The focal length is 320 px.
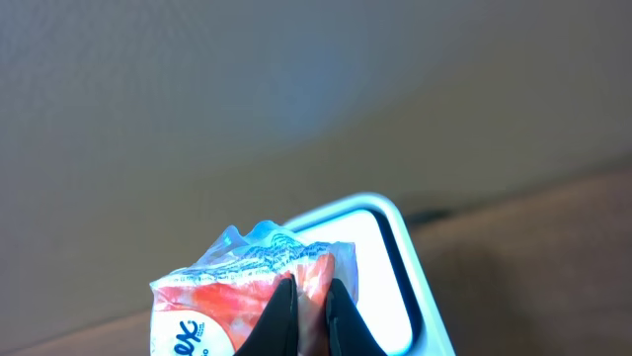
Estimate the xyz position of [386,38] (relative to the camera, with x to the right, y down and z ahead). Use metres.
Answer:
(0.042, -0.079, 0.182)

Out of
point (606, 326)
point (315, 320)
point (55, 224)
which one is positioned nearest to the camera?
point (315, 320)

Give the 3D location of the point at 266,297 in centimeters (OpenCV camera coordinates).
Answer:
(-1.3, 3.4, 8.9)

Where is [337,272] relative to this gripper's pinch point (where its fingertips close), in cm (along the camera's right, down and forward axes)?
(0.8, -0.6, 0.3)

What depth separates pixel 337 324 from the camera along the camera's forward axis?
0.217ft

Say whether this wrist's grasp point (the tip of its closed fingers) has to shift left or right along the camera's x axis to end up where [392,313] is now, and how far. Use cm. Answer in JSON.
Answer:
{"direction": "right", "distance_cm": 4.0}

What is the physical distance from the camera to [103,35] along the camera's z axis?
0.602 feet

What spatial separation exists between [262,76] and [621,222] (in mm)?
254

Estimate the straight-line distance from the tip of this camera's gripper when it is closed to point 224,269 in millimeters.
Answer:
27

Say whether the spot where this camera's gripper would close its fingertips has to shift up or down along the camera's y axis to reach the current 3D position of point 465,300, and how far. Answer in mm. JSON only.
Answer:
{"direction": "down", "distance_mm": 50}

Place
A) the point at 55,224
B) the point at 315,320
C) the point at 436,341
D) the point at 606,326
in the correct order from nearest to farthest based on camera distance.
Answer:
the point at 315,320
the point at 436,341
the point at 606,326
the point at 55,224

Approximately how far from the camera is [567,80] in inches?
7.61

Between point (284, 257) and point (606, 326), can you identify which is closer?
point (284, 257)

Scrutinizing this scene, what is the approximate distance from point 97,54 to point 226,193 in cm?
12.1

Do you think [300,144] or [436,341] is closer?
[436,341]

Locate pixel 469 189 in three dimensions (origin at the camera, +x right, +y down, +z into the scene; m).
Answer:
(0.119, 0.010, 0.243)

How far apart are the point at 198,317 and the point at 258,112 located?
142 millimetres

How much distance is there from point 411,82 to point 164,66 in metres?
0.15

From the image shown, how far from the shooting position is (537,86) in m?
0.20

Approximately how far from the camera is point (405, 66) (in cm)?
19.1

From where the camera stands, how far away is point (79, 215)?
0.27 metres

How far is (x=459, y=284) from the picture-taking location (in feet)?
0.75

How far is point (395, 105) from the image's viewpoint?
0.20m

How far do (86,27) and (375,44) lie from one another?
0.544 feet

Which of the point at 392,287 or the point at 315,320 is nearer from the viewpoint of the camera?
the point at 315,320

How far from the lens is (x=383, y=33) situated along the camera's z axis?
0.18 meters

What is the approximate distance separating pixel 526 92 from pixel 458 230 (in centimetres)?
11.6
